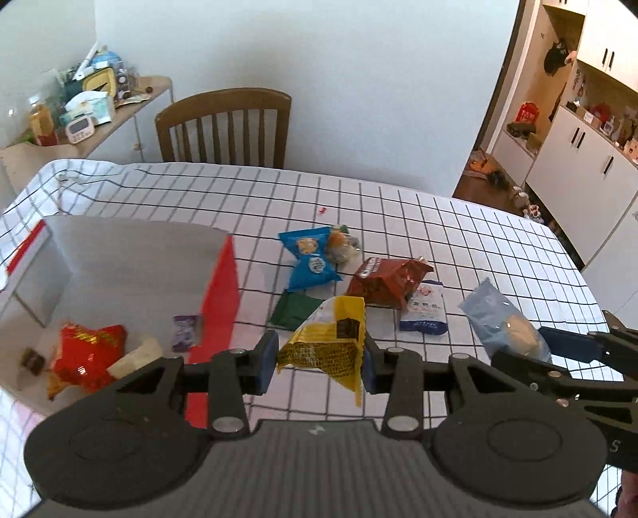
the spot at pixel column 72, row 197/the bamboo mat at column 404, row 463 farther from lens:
Bamboo mat not found
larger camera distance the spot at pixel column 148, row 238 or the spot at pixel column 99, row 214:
The spot at pixel column 99, row 214
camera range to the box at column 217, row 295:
25 centimeters
